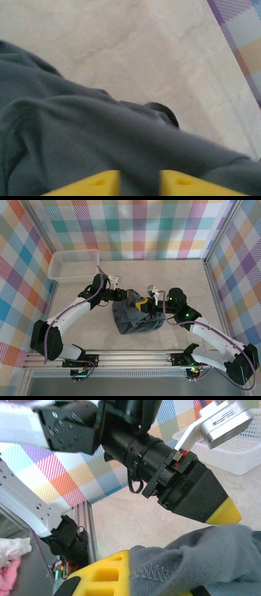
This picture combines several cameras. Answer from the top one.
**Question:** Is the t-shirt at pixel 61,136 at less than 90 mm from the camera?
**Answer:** No

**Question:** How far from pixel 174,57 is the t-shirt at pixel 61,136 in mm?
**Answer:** 319 mm

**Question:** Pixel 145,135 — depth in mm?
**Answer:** 165 mm

